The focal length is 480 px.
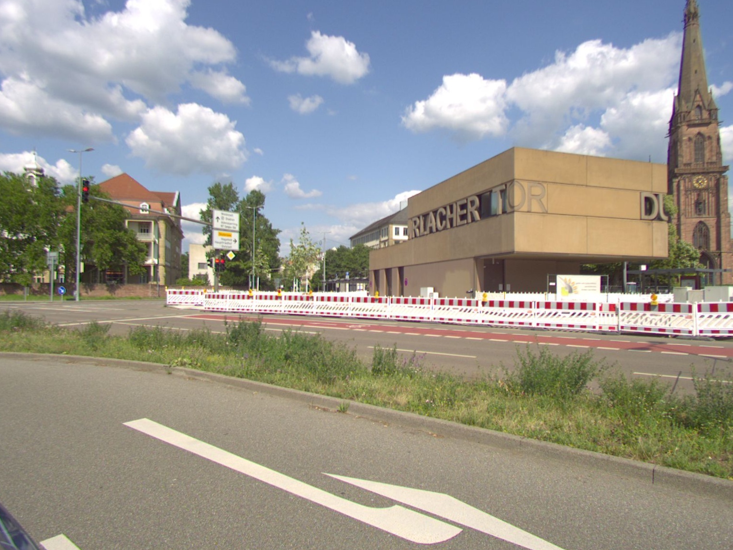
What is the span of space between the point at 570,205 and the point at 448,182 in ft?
24.5

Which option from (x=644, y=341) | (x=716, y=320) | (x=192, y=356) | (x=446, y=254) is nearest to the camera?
(x=192, y=356)

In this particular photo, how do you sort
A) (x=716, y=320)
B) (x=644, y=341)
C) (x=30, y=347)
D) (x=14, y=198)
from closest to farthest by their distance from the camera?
1. (x=30, y=347)
2. (x=644, y=341)
3. (x=716, y=320)
4. (x=14, y=198)

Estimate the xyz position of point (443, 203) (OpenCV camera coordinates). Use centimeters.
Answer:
(459, -410, 2828)

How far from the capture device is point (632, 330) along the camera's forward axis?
49.9 feet

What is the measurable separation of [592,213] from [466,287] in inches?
276

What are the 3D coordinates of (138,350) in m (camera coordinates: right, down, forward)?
(-4.39, 1.41, 9.26)

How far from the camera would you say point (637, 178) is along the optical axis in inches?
929

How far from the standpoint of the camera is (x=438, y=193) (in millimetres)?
28927

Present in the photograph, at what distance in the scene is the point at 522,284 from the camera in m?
25.6

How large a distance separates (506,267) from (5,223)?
77.2 metres

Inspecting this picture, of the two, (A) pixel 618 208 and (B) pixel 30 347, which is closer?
(B) pixel 30 347

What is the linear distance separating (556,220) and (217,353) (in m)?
17.7

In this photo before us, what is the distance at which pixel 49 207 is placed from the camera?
241 feet

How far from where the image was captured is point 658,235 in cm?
2388

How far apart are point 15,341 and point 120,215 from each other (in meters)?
75.3

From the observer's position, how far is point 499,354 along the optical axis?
10686 millimetres

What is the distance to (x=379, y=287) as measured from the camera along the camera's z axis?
39485 millimetres

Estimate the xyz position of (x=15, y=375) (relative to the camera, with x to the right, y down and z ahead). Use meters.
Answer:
(-5.68, 1.57, 7.81)

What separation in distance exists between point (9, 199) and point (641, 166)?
8229 centimetres

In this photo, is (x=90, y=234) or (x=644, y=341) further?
(x=90, y=234)

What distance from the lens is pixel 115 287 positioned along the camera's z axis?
7881cm

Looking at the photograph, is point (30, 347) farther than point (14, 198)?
No
